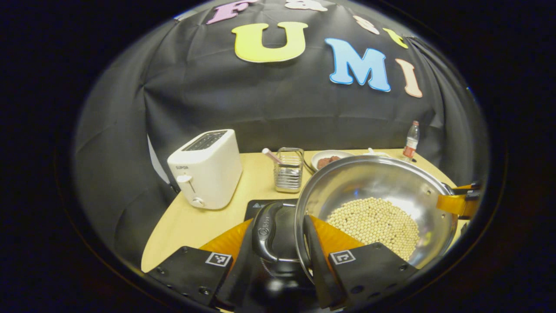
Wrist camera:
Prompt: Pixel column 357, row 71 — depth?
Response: Roughly 0.432 m from the viewpoint.

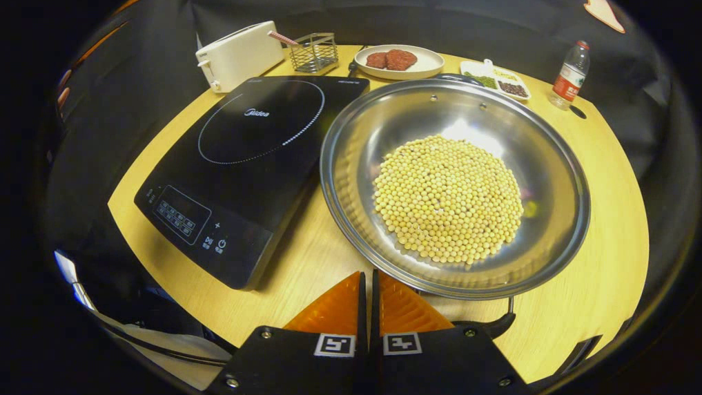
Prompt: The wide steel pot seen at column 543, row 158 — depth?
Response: Roughly 0.189 m from the viewpoint.

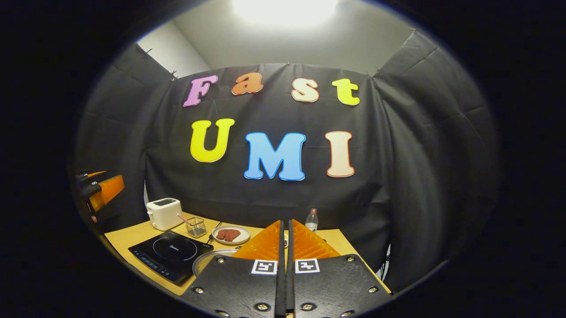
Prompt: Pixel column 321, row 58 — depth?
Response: Roughly 1.625 m from the viewpoint.

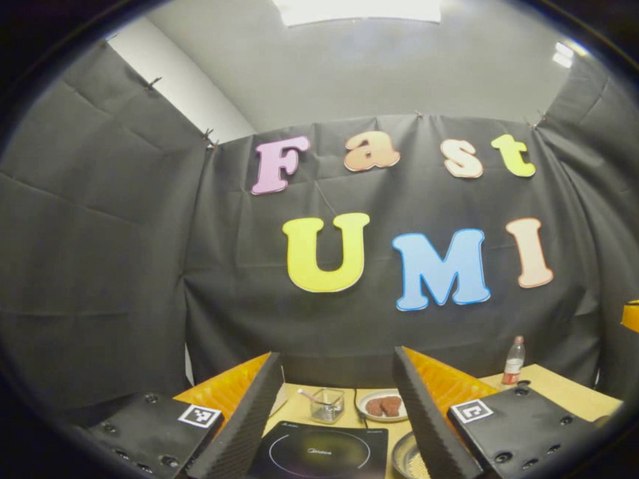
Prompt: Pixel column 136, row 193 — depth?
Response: Roughly 0.754 m from the viewpoint.

